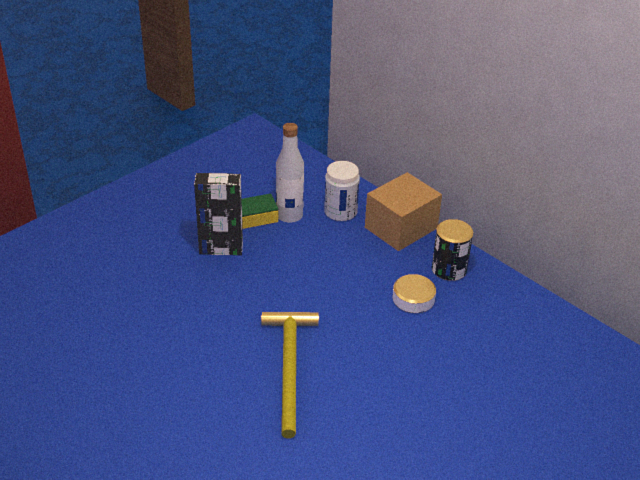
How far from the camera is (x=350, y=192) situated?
6.842 feet

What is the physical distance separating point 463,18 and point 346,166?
1.481ft

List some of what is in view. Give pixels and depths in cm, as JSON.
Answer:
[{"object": "jar", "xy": [341, 191], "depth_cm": 207.9}, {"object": "sponge", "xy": [259, 211], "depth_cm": 209.4}]

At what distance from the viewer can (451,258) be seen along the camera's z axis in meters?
1.953

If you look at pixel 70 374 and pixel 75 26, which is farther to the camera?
pixel 75 26

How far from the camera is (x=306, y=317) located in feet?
6.129

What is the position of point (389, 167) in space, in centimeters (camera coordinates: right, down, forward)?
(18.9, -19.7, 262.6)

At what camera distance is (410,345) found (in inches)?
72.90

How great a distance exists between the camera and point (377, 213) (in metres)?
2.064

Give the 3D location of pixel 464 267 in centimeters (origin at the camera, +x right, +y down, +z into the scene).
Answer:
(29.6, 5.6, 198.1)

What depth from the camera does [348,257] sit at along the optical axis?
2.045 m

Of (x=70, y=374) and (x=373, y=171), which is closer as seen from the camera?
(x=70, y=374)

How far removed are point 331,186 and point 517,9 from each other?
553mm

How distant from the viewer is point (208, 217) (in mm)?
1975

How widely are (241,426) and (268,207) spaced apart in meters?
0.575

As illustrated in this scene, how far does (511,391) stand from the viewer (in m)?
1.769

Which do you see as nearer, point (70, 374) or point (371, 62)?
point (70, 374)

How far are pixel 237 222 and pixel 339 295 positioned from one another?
0.258 meters
